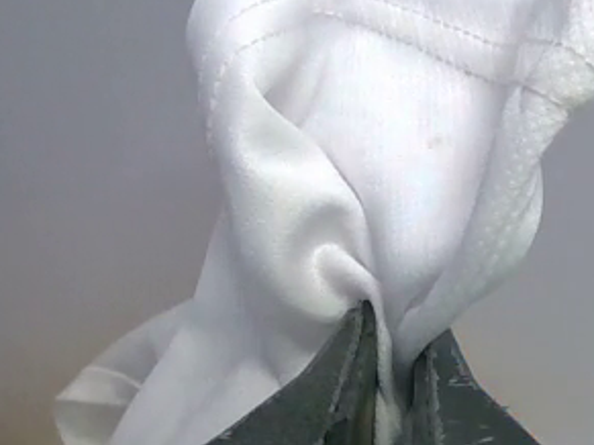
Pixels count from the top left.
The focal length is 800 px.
Q1. Between point (139, 50) and point (350, 92), which is nearer the lens?
A1. Of point (350, 92) and point (139, 50), the shallower in depth is point (350, 92).

Q2. Farther one, point (533, 131) or point (321, 437)?
A2. Given point (533, 131) and point (321, 437), the farther one from the lens is point (533, 131).

Q3. Judging by depth only, is point (407, 5) nearer to the viewer than point (47, 45)?
A3. Yes

Q4. Camera-to-point (352, 60) range (cm)?
A4. From the lens, point (352, 60) is about 14.6 cm away.

Q5. So how far is point (352, 60) from point (350, 92) (cm)?
A5. The real-world distance between point (352, 60) and point (350, 92) is approximately 0.6 cm.

